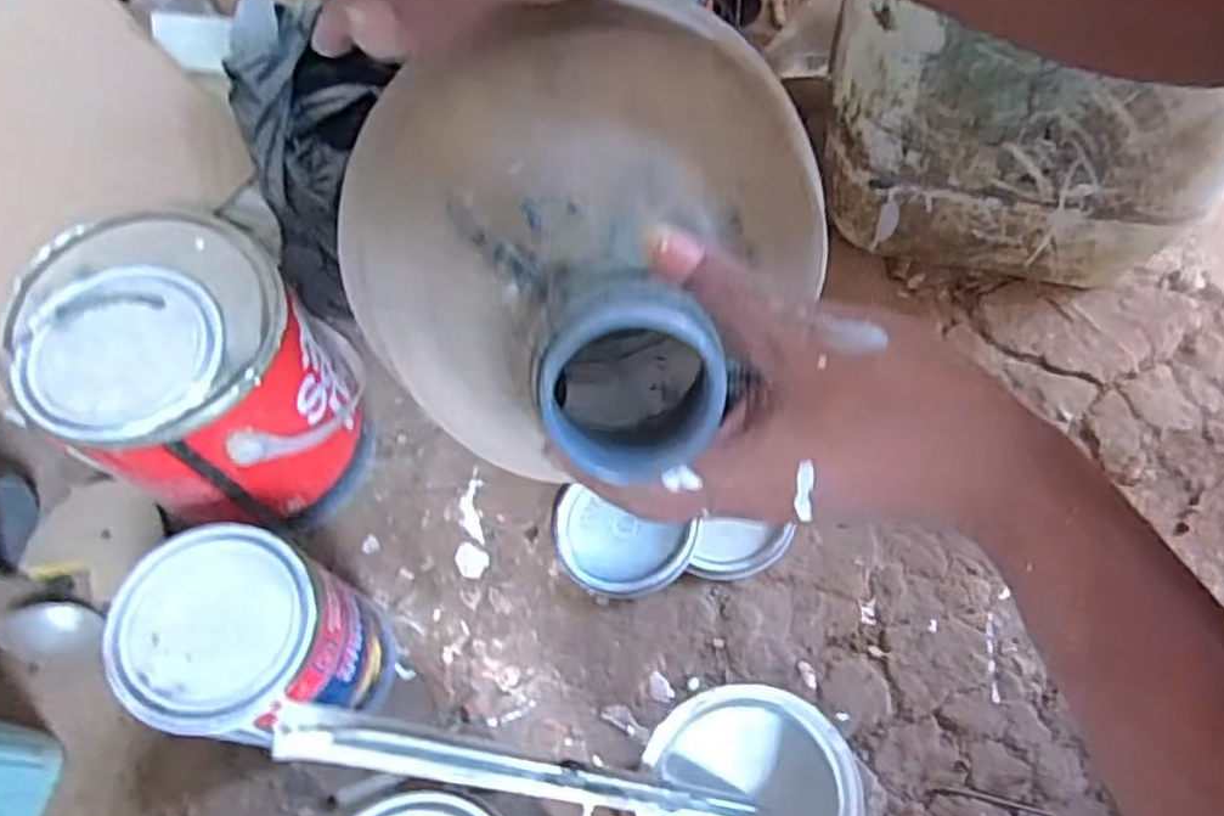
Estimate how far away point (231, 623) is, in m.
0.433
